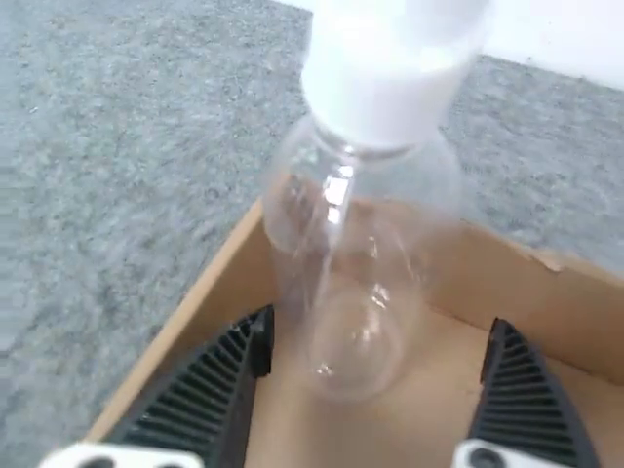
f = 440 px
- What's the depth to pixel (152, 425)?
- 84 millimetres.
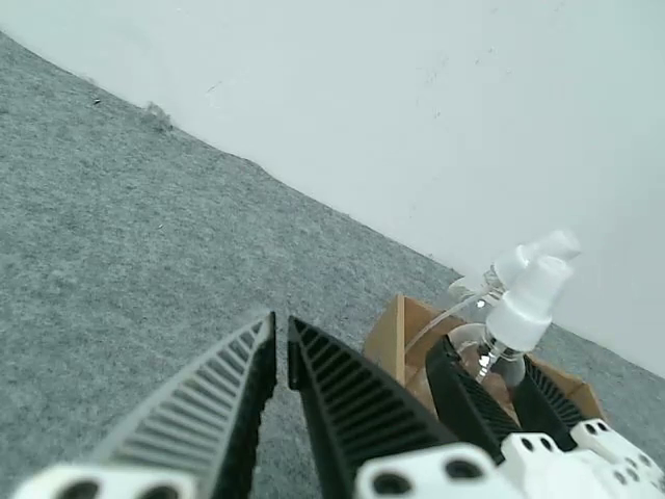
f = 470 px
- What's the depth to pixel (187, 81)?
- 418 millimetres.
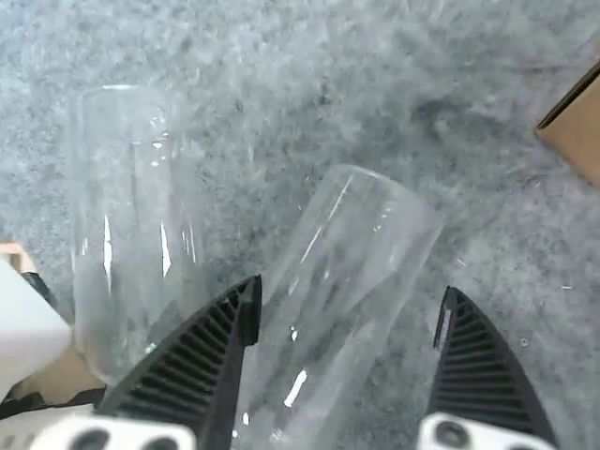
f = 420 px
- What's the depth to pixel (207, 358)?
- 101 millimetres.
